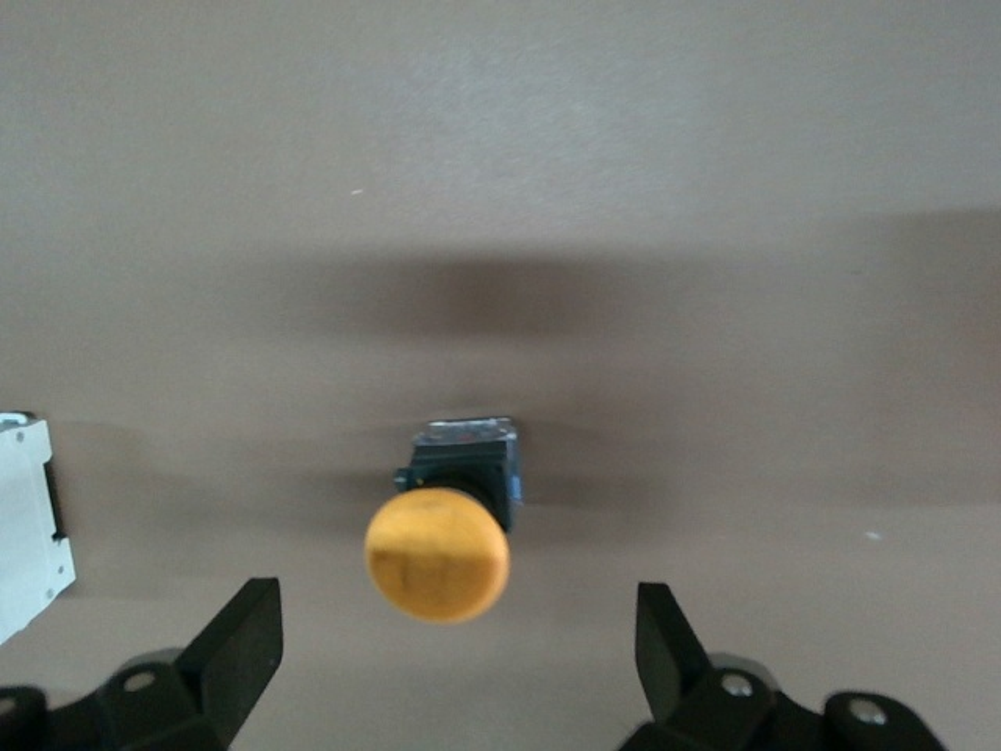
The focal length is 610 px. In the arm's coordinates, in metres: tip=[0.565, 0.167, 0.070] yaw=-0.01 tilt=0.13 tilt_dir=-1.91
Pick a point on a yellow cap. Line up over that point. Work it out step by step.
Yellow cap: at (435, 546)
Spot straight below the gripper: (464, 598)
Error right in the picture ≈ -0.006 m
Error up in the picture ≈ 0.017 m
Picture right, in the arm's axes = (cos(yaw), sin(yaw)) = (cos(-0.01), sin(-0.01)) = (1.000, -0.010)
Picture up, in the arm's axes = (-sin(yaw), cos(yaw)) = (0.010, 1.000)
Move = error right · picture right + error up · picture up = -0.006 · (1.000, -0.010) + 0.017 · (0.010, 1.000) = (-0.006, 0.017) m
Target = tip + move = (0.565, 0.167) + (-0.006, 0.017) = (0.559, 0.184) m
Distance to move = √((-0.006)² + 0.017²) = 0.018 m
Already lined up (within 0.02 m)? 0.018 < 0.02, so yes
